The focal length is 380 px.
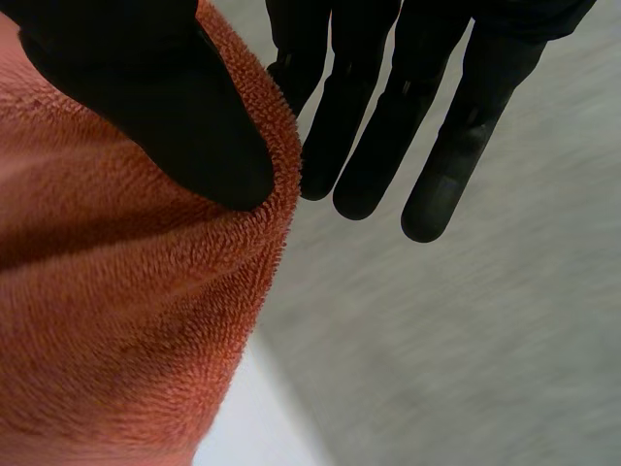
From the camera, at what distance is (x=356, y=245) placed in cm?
57.8

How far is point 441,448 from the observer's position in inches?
20.87

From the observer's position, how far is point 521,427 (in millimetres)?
498

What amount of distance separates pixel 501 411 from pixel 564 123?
38.8cm

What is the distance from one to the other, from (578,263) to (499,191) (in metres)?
0.13

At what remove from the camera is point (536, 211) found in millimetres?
499

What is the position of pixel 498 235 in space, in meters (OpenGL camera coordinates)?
(0.258, -0.008, -0.514)

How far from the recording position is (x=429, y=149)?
1.788 feet

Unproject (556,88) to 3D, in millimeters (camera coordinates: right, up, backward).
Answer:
(326, 184, -495)

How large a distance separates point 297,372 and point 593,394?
392 millimetres

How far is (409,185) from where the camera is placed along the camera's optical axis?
55.4cm

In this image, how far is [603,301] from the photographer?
1.548 ft

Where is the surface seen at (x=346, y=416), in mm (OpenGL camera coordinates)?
(60, -282, -576)

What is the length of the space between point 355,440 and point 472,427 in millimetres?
168

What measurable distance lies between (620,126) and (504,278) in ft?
0.77

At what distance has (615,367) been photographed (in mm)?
466

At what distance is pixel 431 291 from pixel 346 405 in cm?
21.5

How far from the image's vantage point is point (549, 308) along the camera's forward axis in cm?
49.1
